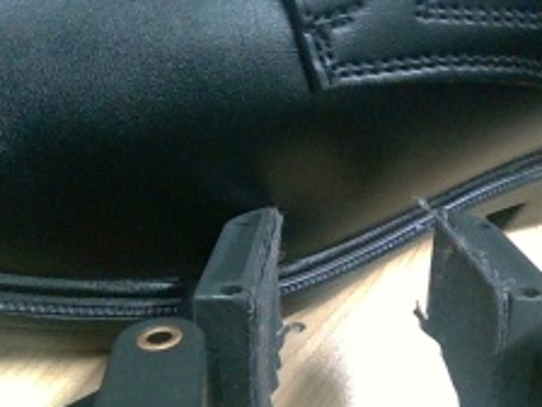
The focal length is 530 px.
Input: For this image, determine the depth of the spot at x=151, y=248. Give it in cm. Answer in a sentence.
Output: I'd say 11.4 centimetres.
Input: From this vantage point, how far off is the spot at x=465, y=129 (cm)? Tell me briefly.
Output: About 13.3 centimetres.
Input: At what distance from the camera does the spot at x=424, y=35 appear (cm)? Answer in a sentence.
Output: The camera is 11.8 centimetres from the spot at x=424, y=35.
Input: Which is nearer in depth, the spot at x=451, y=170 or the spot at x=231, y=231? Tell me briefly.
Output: Looks like the spot at x=231, y=231.
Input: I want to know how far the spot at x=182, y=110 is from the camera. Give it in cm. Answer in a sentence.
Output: It's about 11.0 centimetres away.
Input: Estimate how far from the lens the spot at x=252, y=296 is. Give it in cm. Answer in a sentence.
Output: It's about 7.4 centimetres away.
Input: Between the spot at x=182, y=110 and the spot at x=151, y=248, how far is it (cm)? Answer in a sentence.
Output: That's roughly 3.0 centimetres.
